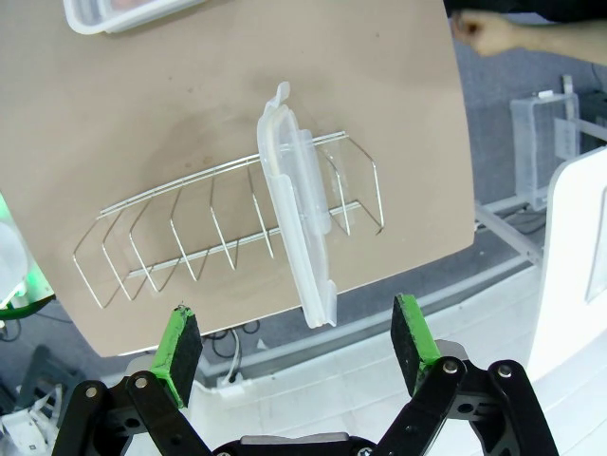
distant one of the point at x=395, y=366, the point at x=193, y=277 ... The point at x=395, y=366
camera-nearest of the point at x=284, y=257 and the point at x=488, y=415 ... The point at x=488, y=415
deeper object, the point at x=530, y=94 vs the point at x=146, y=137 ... The point at x=530, y=94
